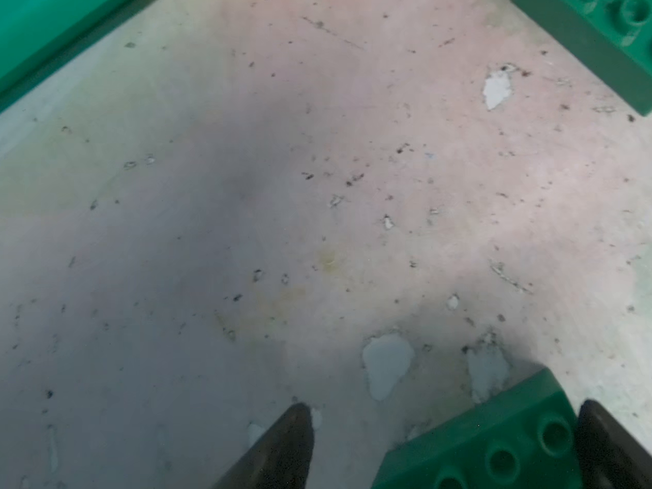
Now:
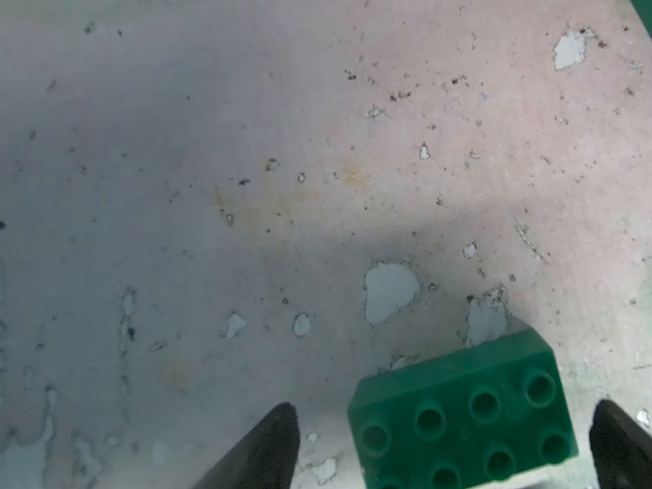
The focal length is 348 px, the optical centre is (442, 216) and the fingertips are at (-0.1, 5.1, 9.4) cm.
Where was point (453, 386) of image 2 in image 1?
[468, 447]
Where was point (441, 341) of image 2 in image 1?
[448, 400]
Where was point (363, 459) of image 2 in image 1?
out of view
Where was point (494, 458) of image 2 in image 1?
out of view
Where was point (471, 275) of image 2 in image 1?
[460, 326]
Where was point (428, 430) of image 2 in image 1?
out of view
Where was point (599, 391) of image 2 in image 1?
[623, 412]
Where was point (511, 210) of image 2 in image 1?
[482, 252]
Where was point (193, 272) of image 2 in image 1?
[210, 393]
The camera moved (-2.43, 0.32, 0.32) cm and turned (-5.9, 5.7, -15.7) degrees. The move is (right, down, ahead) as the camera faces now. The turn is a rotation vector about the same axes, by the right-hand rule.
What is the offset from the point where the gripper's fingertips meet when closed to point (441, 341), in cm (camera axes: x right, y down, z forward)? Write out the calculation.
Same point in image 1: (448, 400)
Lens distortion: small
Corrected for the turn = (448, 400) rotated by (5.9, -5.7, 15.7) degrees = (371, 349)
Shift in x = 371 − 441 = -70 px
Pixels from centre = 371 − 442 = -71 px
Depth = (focal length × move right − pixels from centre × move ahead) / shift = (348 × (-2.43) − (-71) × 0.32) / (-70) = (-845.64 − (-22.72)) / (-70) = -822.92 / (-70) = 11.8 cm
Right of the camera ≈ 0.0 cm
Down from the camera ≈ 3.9 cm
From the fingertips = (right, down, depth) − fingertips = (0.0, 3.9, 11.8) − (-0.1, 5.1, 9.4) = (0.1, -1.2, 2.4) cm
If I closed now, would that point be between the fingertips? no
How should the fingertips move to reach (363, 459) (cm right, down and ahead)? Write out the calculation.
Same point in image 1: out of view, so can't triangulate
Depth ≈ 9.8 cm
Right of the camera ≈ -2.2 cm
Down from the camera ≈ 6.3 cm
From the fingertips = (right, down, depth) − fingertips = (-2.2, 6.3, 9.8) − (-0.1, 5.1, 9.4) = (-2.1, 1.2, 0.4) cm
If I closed now, would that point be between the fingertips? maybe
